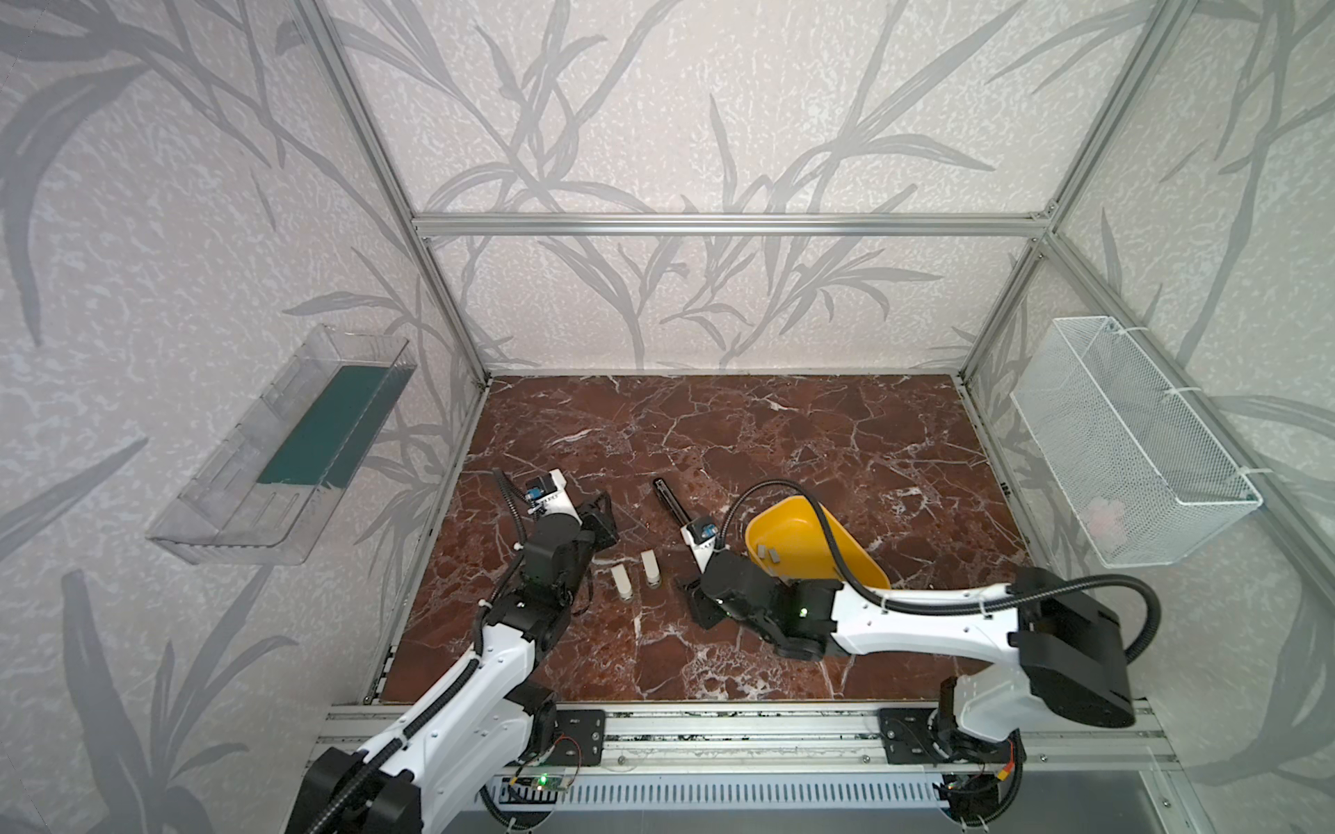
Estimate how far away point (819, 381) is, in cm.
122.9
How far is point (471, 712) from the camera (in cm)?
50.2
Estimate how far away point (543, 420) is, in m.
1.149
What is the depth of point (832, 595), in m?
0.575
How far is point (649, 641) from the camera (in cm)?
84.8
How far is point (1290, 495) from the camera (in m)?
0.595
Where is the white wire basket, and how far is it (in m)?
(1134, 493), 0.782 m
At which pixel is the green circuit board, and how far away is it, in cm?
(557, 785), 71.4 cm
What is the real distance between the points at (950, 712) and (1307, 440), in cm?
51.5
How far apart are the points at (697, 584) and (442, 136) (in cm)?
83.4
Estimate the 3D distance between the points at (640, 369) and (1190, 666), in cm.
111.8
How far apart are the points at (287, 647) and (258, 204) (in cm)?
59.3
